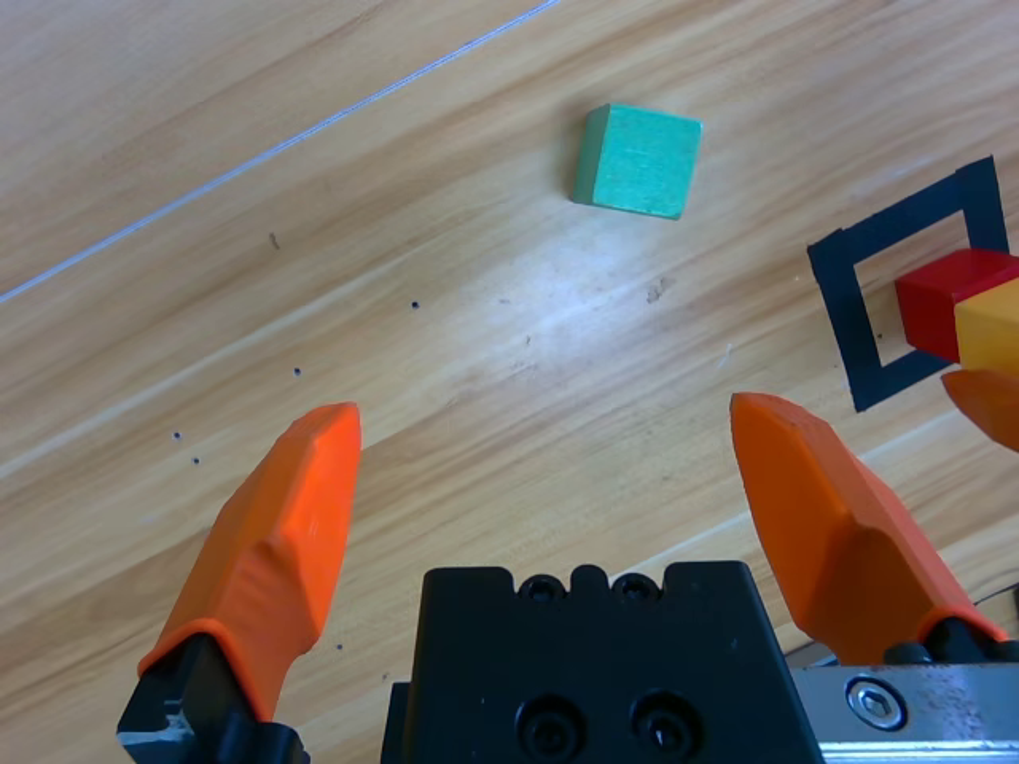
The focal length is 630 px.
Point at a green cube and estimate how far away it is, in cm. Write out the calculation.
Location: (637, 156)
Opposite edges: (627, 211), (646, 109)
Apparent span = √((646 - 627)² + (211 - 109)²) = 104 px
Real span ≈ 4.0 cm
Depth = focal length × real span / apparent span = 630 × 4.0 / 104 = 24.2 cm
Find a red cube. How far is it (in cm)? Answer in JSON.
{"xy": [940, 293], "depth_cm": 29.9}
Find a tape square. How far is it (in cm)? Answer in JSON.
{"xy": [844, 311], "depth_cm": 33.0}
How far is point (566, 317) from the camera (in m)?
0.315
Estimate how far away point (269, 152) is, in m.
0.276
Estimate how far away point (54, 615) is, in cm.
33.6
